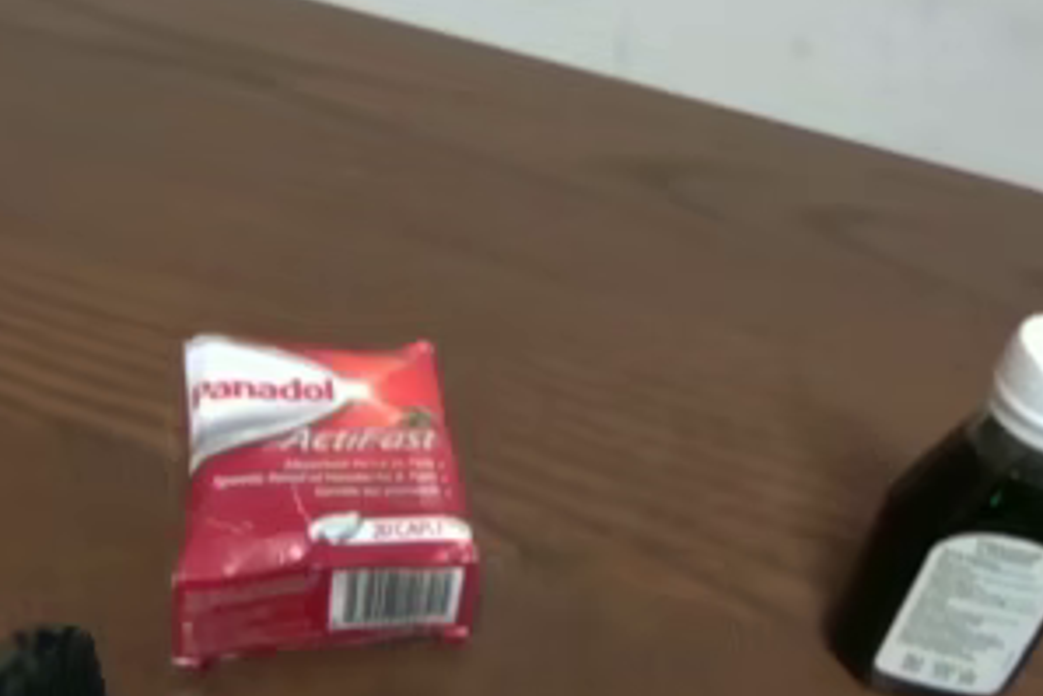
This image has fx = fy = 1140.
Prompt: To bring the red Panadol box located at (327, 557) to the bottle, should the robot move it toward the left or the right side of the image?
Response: Right

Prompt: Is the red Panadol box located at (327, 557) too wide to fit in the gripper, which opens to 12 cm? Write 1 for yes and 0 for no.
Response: 0

